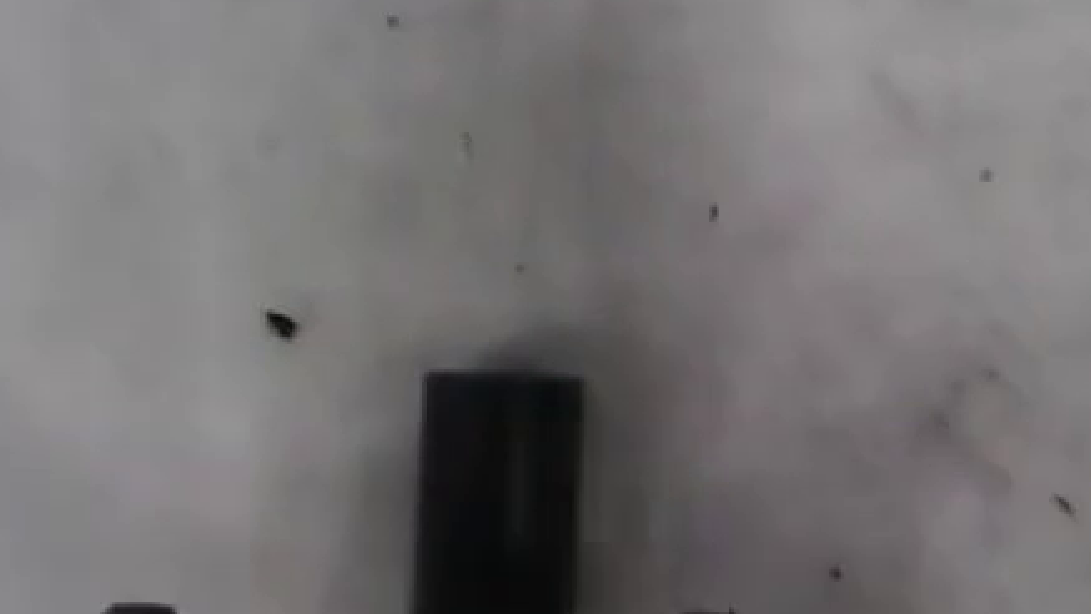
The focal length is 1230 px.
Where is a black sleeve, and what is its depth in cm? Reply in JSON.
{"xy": [498, 532], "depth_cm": 13.3}
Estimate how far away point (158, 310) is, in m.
0.155
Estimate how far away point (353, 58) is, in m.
0.152
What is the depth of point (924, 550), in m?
0.140
